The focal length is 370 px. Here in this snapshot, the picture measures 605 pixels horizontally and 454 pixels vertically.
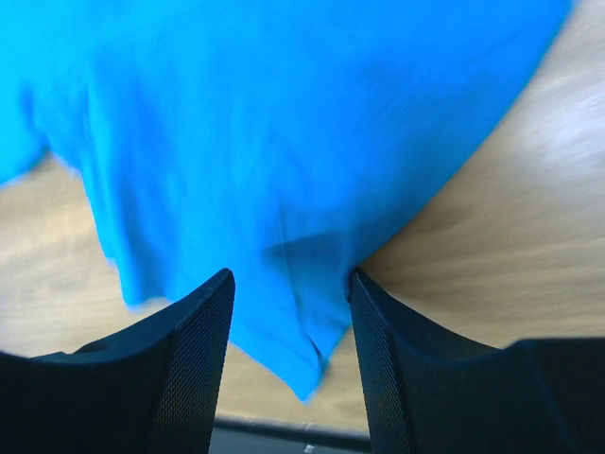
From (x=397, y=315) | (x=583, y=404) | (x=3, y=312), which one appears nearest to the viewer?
(x=583, y=404)

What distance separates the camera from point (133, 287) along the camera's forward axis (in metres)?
0.20

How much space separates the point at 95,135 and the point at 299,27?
11.3 cm

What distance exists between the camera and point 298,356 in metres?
0.18

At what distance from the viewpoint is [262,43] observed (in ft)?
0.41

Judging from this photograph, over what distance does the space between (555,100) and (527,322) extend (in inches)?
2.95

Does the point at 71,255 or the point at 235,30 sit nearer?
the point at 235,30

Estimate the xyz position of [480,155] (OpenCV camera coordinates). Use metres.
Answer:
(0.054, -0.023, 0.113)

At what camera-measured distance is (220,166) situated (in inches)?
6.00

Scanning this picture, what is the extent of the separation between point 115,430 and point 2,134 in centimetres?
20.9

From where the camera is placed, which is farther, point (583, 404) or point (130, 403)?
point (130, 403)

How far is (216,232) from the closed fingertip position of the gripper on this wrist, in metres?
0.04

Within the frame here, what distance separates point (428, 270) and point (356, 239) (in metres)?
0.03

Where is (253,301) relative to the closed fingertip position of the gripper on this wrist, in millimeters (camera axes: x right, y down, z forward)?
(-19, 15, 29)

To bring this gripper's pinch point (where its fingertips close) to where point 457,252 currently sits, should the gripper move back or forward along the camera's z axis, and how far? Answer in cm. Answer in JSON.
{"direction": "back", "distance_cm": 2.0}

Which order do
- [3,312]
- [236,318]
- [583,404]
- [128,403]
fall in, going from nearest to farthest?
[583,404], [128,403], [236,318], [3,312]

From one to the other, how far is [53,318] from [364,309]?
26.4 centimetres

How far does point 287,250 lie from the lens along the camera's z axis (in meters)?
0.16

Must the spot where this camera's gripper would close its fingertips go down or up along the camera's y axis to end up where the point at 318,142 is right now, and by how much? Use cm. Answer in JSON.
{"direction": "up", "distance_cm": 5.0}

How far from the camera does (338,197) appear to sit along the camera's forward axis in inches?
5.34

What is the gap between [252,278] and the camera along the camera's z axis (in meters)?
0.17

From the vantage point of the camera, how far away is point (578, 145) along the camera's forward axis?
102 millimetres

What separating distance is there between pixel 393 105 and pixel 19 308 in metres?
0.33

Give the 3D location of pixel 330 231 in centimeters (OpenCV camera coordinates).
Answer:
(1.0, 0.1, 14.3)

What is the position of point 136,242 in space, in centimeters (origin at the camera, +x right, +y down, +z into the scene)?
(-8.7, 0.7, 19.0)

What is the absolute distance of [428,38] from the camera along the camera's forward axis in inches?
4.10

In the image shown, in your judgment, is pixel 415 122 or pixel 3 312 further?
pixel 3 312
